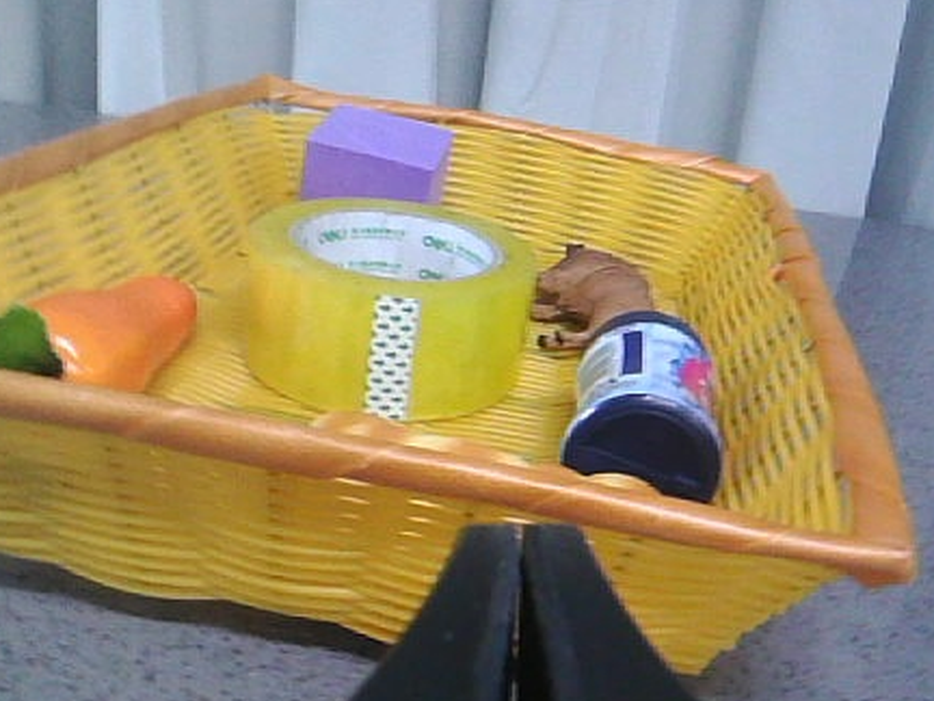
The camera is 188 millimetres above the tabletop.
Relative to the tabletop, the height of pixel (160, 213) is 39 millimetres.
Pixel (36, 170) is 71 millimetres above the tabletop.
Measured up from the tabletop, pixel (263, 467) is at 70 millimetres.
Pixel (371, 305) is 54 millimetres above the tabletop.
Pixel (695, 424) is 53 millimetres above the tabletop.
